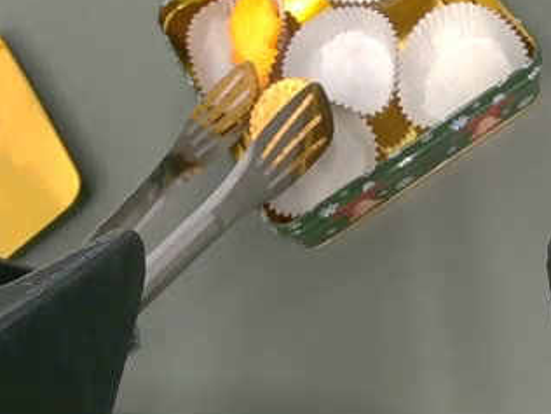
Input: Range to the tin at [431, 145]?
Options: 56.7 centimetres | 35.2 centimetres | 13.5 centimetres | 21.8 centimetres
Output: 35.2 centimetres
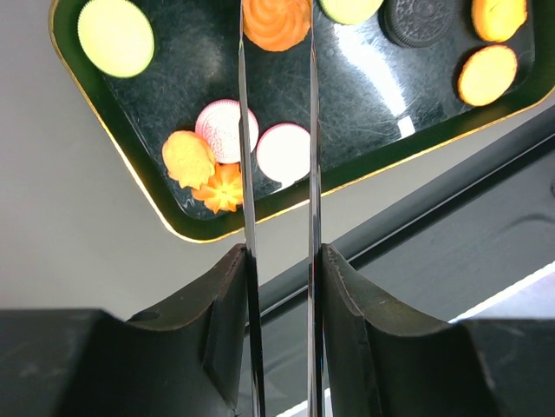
Input: Range to the pink cookie at [284, 154]?
Options: 43.7 centimetres | 25.5 centimetres
Output: 25.5 centimetres
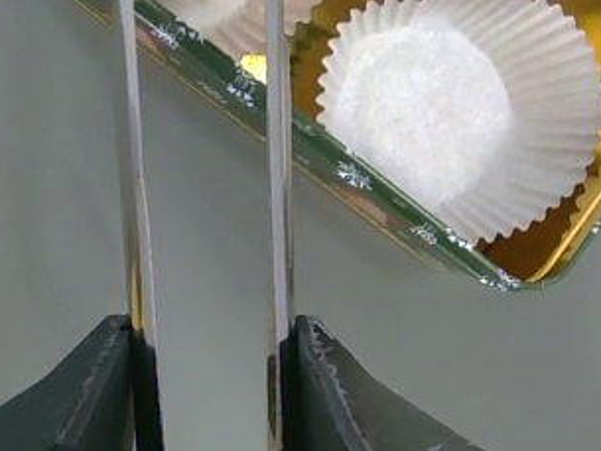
Input: Range to the gold tin at [397, 227]?
Options: 21.5 centimetres | 37.1 centimetres
Output: 21.5 centimetres
